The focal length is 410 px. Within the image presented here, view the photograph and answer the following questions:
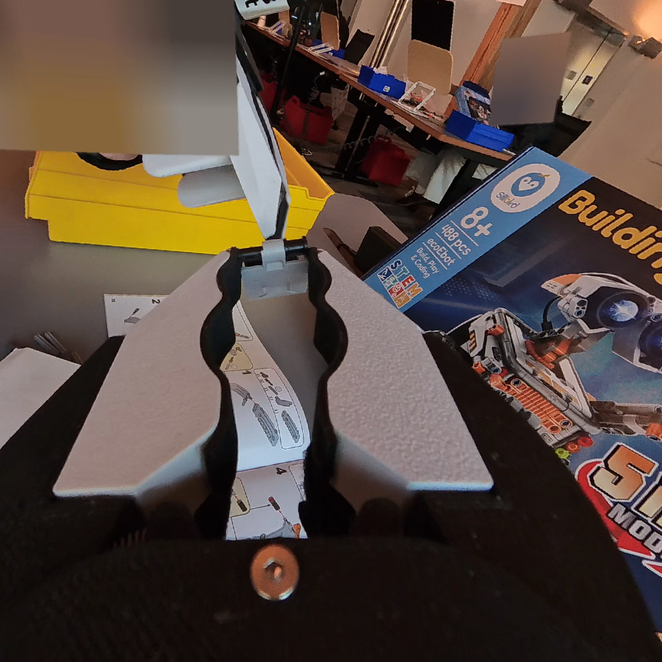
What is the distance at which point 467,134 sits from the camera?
6.715 feet

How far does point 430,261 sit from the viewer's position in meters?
0.335

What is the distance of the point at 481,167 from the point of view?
2.601m

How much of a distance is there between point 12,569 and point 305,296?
40.8cm

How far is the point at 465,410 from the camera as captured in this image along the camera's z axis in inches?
3.22

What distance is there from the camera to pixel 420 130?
2.177 meters

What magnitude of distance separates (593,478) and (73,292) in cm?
36.8

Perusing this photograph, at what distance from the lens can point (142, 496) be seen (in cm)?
6.3

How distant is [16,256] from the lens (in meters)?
0.322

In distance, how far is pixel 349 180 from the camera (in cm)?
327.9

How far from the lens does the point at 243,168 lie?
0.533 feet

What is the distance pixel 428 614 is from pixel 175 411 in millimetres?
49

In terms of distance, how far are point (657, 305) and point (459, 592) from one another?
23.9 centimetres

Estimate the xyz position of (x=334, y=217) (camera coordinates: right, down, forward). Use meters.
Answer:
(0.001, -0.196, 0.669)

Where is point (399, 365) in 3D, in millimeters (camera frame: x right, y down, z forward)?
(13, 6, 89)

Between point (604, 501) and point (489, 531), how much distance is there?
18.4 centimetres

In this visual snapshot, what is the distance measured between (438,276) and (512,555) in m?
0.278

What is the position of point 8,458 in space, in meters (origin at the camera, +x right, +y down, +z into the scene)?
(-0.054, 0.021, 0.064)
